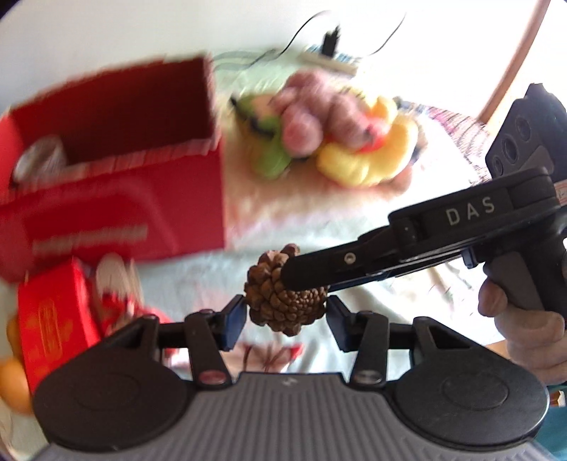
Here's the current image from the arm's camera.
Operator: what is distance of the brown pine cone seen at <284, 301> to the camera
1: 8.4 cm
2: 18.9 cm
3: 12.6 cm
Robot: 3
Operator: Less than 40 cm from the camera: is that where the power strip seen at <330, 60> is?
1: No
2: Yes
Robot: 1
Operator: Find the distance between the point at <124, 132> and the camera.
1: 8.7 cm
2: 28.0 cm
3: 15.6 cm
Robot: 2
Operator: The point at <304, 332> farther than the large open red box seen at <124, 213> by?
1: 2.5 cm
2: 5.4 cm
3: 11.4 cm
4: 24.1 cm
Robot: 2
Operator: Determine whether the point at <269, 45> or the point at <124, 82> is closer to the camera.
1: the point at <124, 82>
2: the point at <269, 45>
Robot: 1
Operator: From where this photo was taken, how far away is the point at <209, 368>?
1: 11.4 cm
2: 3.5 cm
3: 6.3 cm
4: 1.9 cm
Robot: 3
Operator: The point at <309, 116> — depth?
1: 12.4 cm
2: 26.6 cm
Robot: 2
